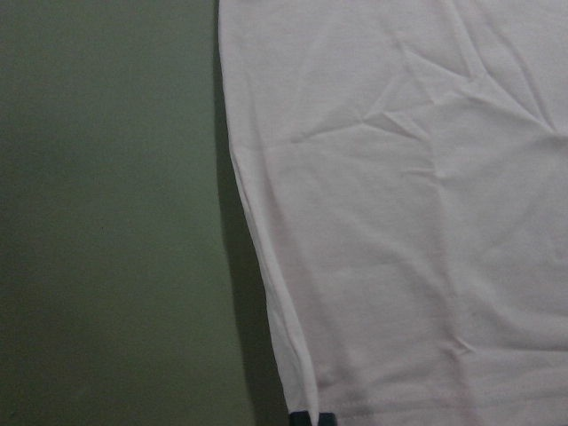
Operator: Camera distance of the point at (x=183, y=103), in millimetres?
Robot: 191 millimetres.
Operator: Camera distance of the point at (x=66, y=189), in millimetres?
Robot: 178 millimetres.
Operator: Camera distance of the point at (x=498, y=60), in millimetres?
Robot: 214 millimetres.
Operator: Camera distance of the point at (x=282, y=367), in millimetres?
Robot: 174 millimetres.
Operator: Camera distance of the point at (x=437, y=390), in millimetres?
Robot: 184 millimetres.
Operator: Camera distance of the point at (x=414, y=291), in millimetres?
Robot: 190 millimetres.
